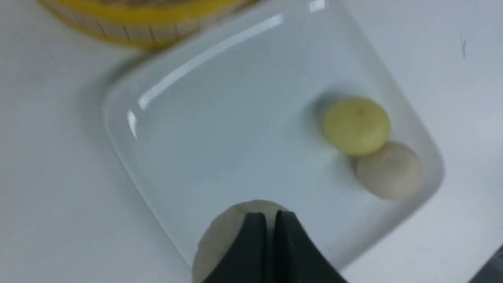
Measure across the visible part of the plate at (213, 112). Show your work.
True size ≈ 25.1 cm
Edge pixels: (156, 217), (391, 77)
Apparent size = √((391 - 156)² + (217 - 77)²) = 274 px
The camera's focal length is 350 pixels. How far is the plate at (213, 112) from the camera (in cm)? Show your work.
Distance from the camera = focal length · true size / apparent size = 350 · 25.1 / 274 = 32.1 cm
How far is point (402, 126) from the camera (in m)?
0.34
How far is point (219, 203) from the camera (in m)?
0.29
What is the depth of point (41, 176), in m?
0.28
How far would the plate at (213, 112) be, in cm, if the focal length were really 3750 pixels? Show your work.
Distance from the camera = focal length · true size / apparent size = 3750 · 25.1 / 274 = 343.5 cm
